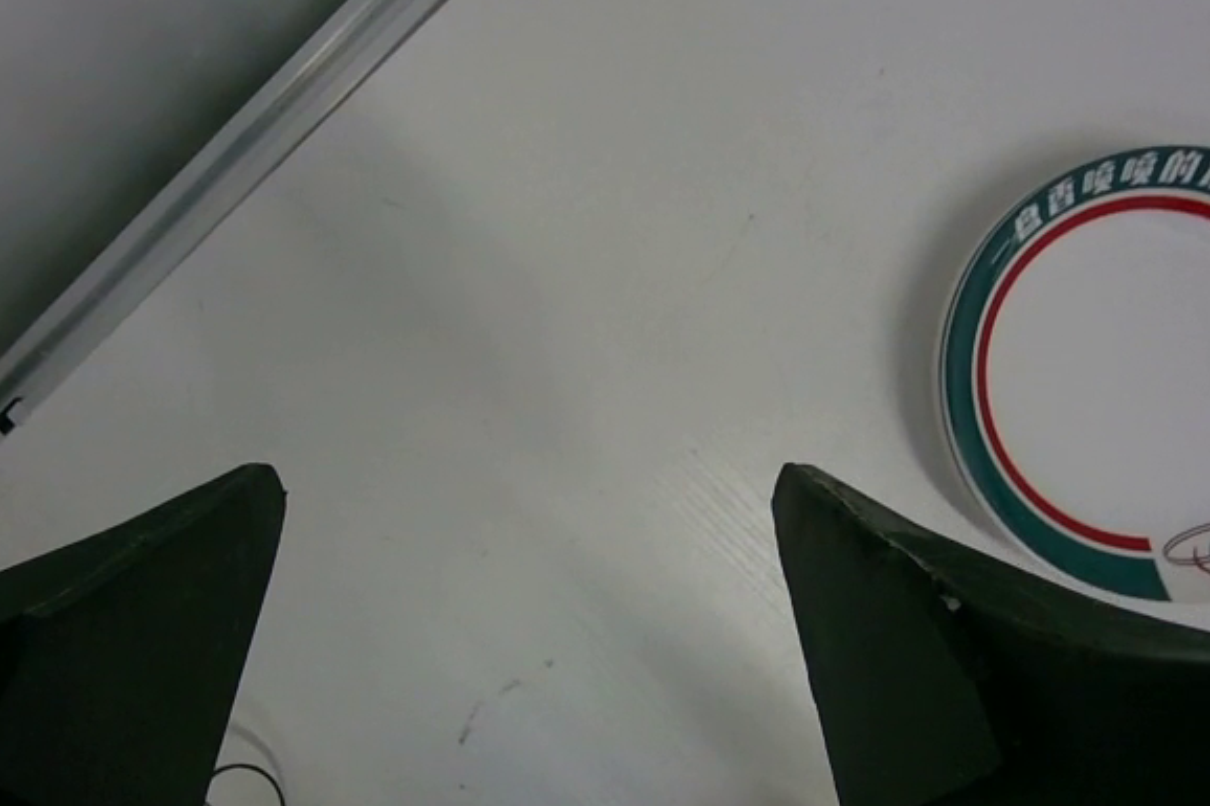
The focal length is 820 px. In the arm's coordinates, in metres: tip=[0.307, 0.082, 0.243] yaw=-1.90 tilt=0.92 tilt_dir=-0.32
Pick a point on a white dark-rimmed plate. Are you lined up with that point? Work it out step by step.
White dark-rimmed plate: at (1081, 329)
Spot straight below the gripper: (553, 446)
Offset right in the image ≈ 0.239 m
Offset up in the image ≈ 0.052 m
Image right, in the arm's axes = (cos(yaw), sin(yaw)) = (cos(-1.90), sin(-1.90)) = (-0.323, -0.946)
Image up, in the arm's axes = (-sin(yaw), cos(yaw)) = (0.946, -0.323)
Move = offset right · image right + offset up · image up = 0.239 · (-0.323, -0.946) + 0.052 · (0.946, -0.323) = (-0.028, -0.243) m
Goal = tip + move = (0.307, 0.082) + (-0.028, -0.243) = (0.279, -0.161) m
Length of the move = √((-0.028)² + (-0.243)²) = 0.245 m
Lined up (within 0.02 m)? 0.245 ≥ 0.02, so no
